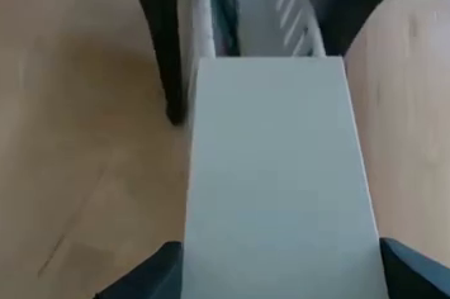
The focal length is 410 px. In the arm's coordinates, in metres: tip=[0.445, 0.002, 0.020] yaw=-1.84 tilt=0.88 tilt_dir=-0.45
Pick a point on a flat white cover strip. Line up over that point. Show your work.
Flat white cover strip: pixel (276, 221)
Where the gripper would land: (296, 266)
Gap right in the image ≈ -0.008 m
Gap up in the image ≈ 0.007 m
Image right, in the arm's axes = (cos(yaw), sin(yaw)) = (cos(-1.84), sin(-1.84)) = (-0.266, -0.964)
Image up, in the arm's axes = (-sin(yaw), cos(yaw)) = (0.964, -0.266)
Move = gap right × image right + gap up × image up = -0.008 × (-0.266, -0.964) + 0.007 × (0.964, -0.266) = (0.009, 0.006) m
New position = tip + move = (0.445, 0.002) + (0.009, 0.006) = (0.454, 0.008) m
Length of the move = √(0.009² + 0.006²) = 0.011 m
Lined up before the move (within 0.02 m)? 0.011 < 0.02, so yes
